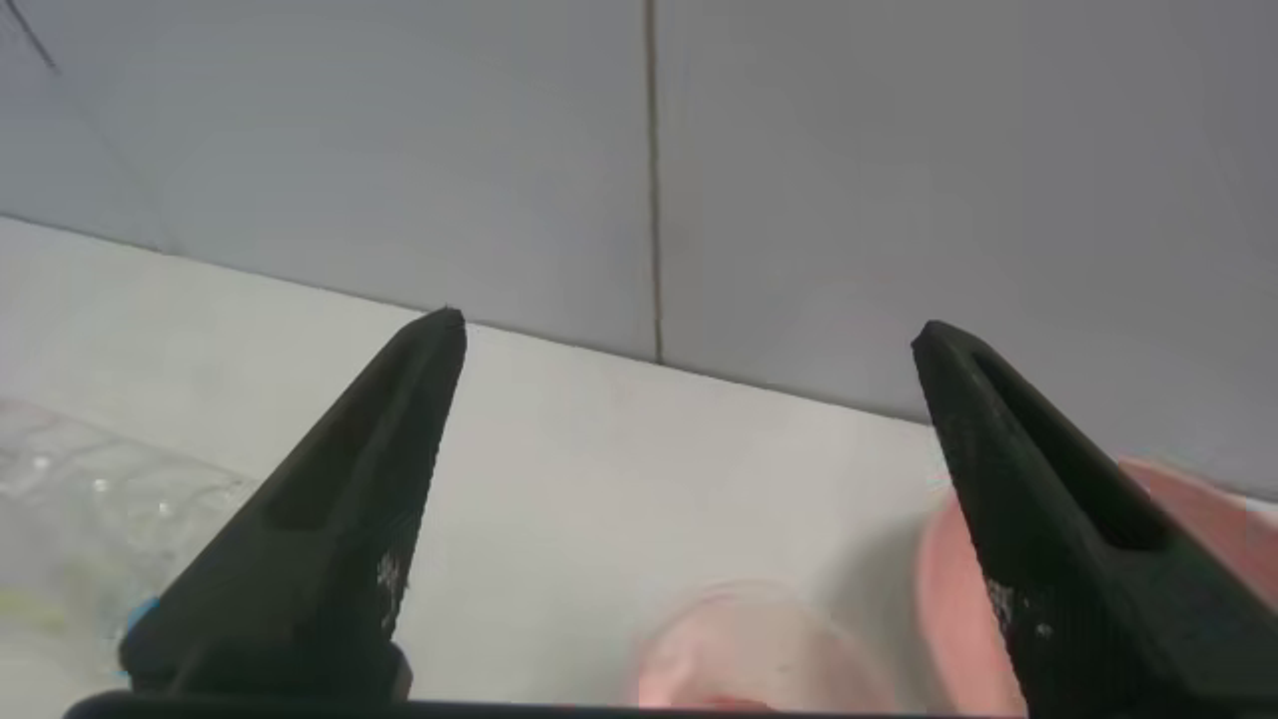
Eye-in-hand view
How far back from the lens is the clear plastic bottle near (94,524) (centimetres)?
33.6
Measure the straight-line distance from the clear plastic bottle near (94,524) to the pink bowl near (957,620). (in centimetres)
42.2
